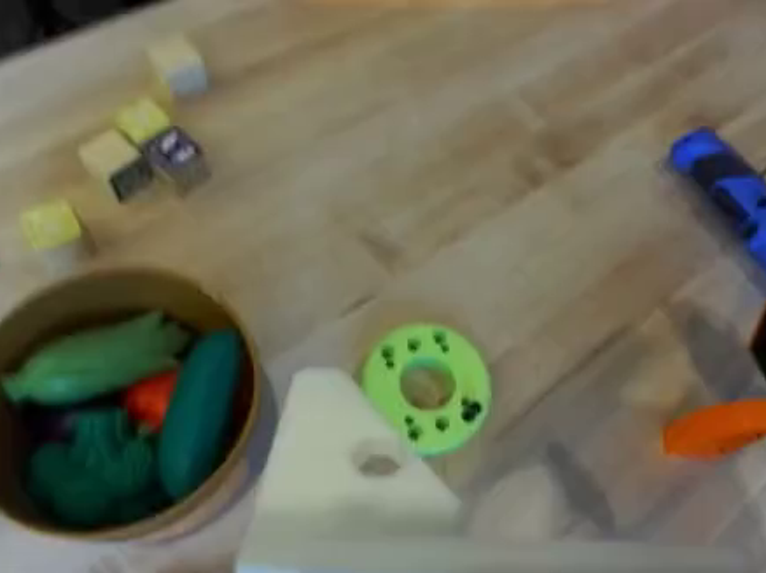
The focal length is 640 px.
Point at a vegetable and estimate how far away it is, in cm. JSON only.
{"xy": [196, 420], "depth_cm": 31.5}
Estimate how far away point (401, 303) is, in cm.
47.6
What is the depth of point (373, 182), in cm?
51.8
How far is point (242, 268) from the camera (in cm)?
46.2
